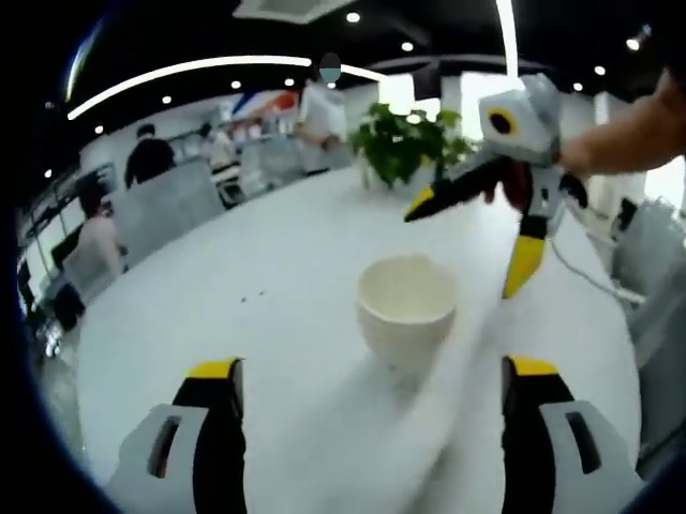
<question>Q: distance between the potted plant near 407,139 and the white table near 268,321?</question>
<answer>around 54.4 centimetres</answer>
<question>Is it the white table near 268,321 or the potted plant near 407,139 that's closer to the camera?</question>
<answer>the white table</answer>
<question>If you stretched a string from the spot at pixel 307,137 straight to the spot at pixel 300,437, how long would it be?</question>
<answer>around 139.6 centimetres</answer>
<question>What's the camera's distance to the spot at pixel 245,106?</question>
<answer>around 361.8 centimetres</answer>
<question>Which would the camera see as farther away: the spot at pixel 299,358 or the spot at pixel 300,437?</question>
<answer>the spot at pixel 299,358</answer>
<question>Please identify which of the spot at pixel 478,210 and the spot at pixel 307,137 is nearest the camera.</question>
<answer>the spot at pixel 478,210</answer>
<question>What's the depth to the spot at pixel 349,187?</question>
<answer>around 83.4 centimetres</answer>
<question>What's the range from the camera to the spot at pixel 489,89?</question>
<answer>around 330.1 centimetres</answer>
